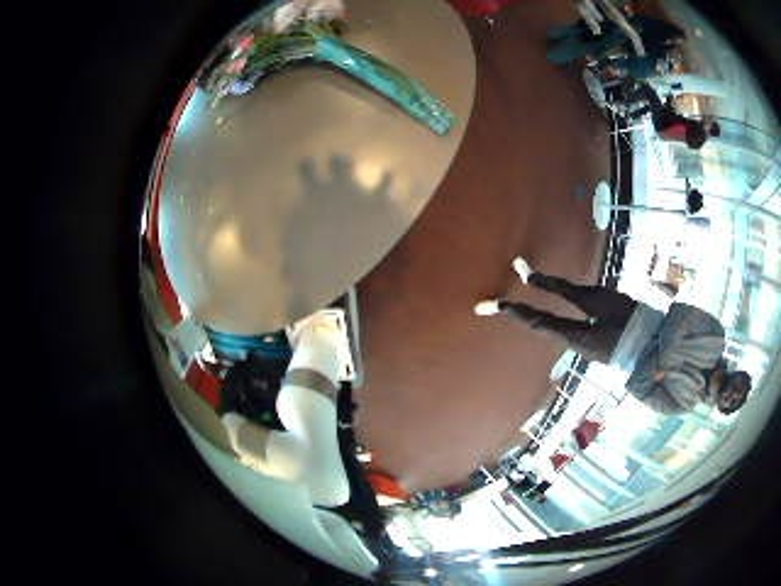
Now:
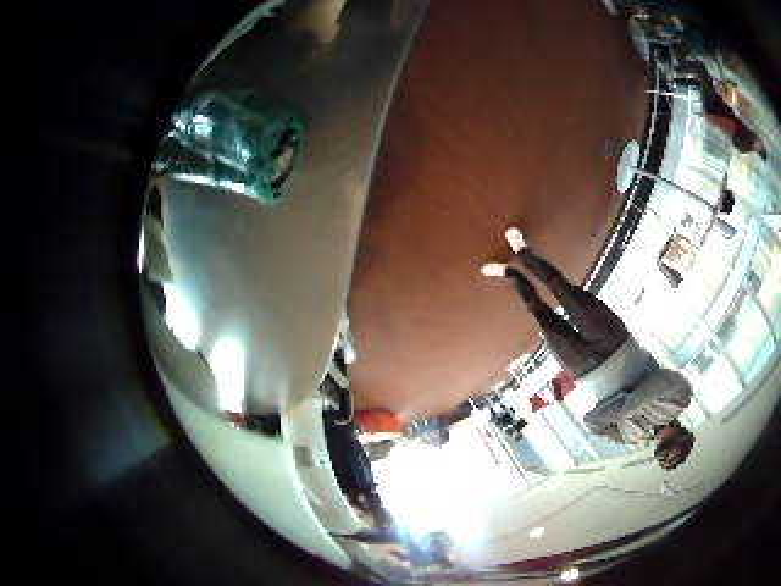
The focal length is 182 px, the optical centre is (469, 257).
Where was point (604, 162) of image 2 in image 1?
[579, 204]
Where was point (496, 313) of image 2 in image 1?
[504, 357]
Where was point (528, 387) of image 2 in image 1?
[547, 445]
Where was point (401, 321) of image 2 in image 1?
[409, 359]
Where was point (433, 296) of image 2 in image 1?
[441, 332]
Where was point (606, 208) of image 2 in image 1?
[591, 247]
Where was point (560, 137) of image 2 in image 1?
[537, 188]
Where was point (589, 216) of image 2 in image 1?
[576, 254]
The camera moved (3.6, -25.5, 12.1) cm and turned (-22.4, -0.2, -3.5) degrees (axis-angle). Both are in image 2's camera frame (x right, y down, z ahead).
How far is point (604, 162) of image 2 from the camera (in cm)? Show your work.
Same point in image 1: (579, 204)
Lens distortion: too large to triangulate
Depth by eye ≈ 124.5 cm
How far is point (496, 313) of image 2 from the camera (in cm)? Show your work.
Same point in image 1: (504, 357)
Lens distortion: too large to triangulate
Depth by eye ≈ 174.9 cm
